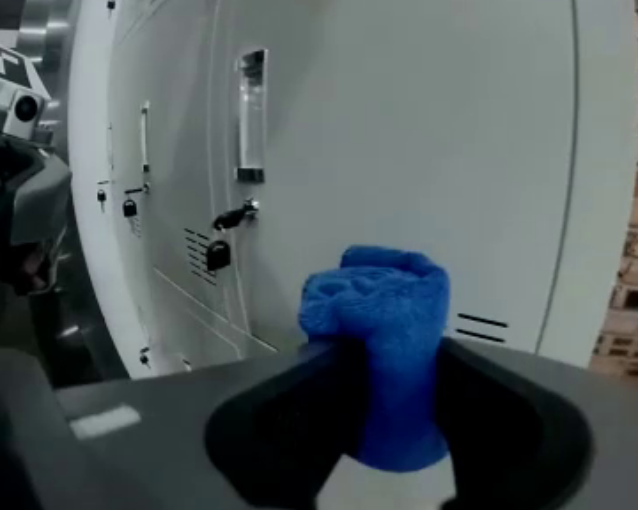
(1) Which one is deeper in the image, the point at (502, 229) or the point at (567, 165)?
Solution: The point at (502, 229).
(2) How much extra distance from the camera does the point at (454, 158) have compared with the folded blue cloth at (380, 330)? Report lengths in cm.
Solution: Around 2.5 centimeters.
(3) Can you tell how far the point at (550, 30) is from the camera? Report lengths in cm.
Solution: Around 6.1 centimeters.
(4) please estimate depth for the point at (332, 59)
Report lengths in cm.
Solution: Around 13.9 centimeters.
